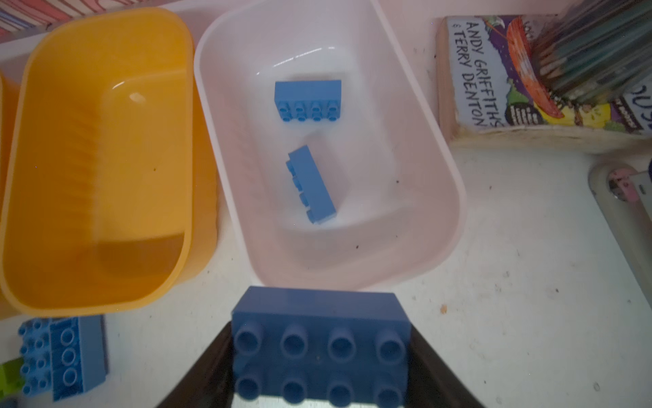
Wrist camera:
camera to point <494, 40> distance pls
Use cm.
~22.0cm.
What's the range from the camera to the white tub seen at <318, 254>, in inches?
~8.6in.
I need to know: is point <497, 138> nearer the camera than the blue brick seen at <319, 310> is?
No.
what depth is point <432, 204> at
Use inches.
~7.5in.
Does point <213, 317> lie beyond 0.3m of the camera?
No.
